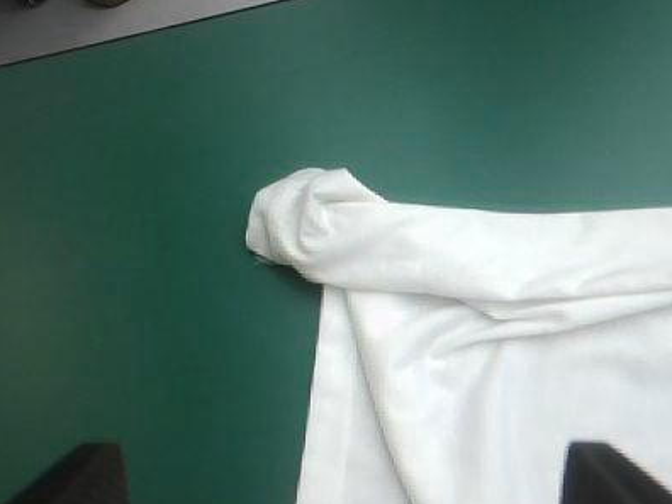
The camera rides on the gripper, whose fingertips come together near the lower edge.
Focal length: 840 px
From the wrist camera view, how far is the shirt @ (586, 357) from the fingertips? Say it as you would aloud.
Thirty-one centimetres.
